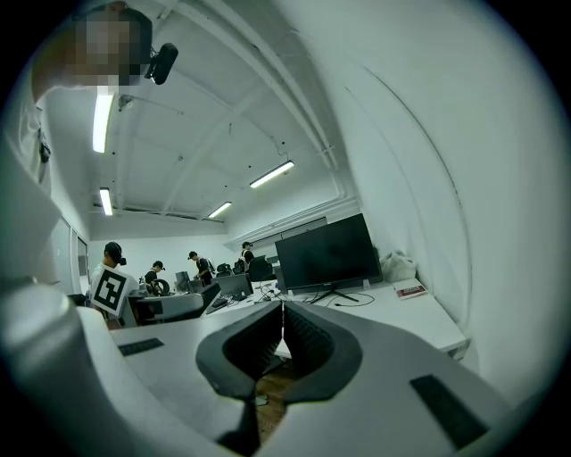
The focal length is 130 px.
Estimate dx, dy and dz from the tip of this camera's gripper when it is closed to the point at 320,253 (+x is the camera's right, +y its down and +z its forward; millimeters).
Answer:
(218, 75, 689)

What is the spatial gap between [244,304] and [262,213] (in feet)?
11.487

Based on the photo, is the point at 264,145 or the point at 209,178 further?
the point at 209,178

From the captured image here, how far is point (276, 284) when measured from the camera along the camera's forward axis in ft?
4.621

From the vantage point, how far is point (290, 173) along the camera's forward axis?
365.7cm

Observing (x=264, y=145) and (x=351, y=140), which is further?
(x=264, y=145)

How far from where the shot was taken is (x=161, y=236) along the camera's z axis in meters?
3.434

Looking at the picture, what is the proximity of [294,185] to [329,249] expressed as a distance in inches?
131.51

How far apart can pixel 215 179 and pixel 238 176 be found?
63.3cm

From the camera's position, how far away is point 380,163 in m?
0.772

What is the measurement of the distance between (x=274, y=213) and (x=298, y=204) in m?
0.837

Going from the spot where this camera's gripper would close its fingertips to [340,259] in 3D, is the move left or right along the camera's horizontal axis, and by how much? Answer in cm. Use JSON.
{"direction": "right", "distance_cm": 32.1}

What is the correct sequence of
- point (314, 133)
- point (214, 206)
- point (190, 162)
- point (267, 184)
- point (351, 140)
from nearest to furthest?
point (351, 140) < point (314, 133) < point (190, 162) < point (267, 184) < point (214, 206)

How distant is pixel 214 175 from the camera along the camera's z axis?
10.042 feet

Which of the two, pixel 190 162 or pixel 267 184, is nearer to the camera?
pixel 190 162

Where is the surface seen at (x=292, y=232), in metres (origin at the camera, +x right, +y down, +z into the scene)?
(0.198, 0.022, 4.137)

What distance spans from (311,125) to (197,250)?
4902 mm

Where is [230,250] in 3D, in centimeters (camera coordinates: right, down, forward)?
(-227.3, 76.4, 530.9)

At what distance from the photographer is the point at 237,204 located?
15.495 ft

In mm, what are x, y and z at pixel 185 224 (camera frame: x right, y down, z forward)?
(-3615, -266, 4194)

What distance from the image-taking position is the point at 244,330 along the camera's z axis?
0.204 ft

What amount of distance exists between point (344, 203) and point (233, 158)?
9.568 feet

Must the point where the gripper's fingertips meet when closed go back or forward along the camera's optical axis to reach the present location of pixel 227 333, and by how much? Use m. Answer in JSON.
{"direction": "back", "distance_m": 0.050}

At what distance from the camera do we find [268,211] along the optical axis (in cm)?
424.1

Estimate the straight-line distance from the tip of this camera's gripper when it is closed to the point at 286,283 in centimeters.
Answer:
85.7

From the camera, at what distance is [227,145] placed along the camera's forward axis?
2325 millimetres

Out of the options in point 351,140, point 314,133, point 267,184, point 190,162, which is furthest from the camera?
point 267,184
